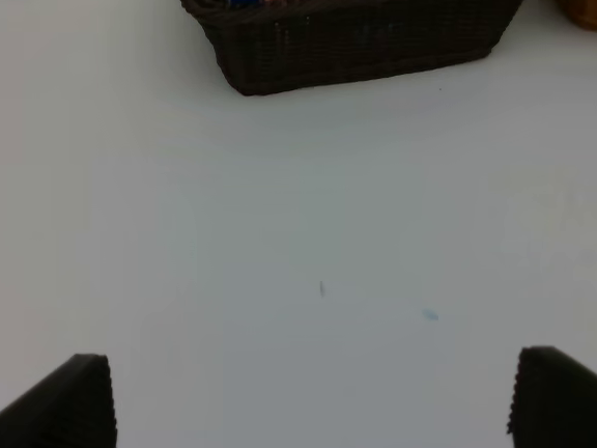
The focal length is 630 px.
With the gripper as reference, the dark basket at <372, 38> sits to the right.
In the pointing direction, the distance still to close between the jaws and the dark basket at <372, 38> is 37.9 cm.
